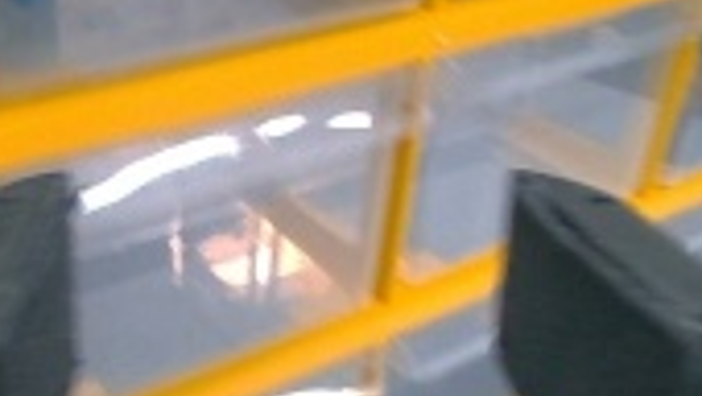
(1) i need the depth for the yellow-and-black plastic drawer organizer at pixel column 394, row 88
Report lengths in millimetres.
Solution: 229
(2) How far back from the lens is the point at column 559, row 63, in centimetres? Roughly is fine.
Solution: 26
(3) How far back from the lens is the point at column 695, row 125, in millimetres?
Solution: 349
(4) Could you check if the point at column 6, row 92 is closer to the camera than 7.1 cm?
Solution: No.
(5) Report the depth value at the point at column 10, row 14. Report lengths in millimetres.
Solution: 157
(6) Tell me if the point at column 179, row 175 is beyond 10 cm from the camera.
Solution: Yes.
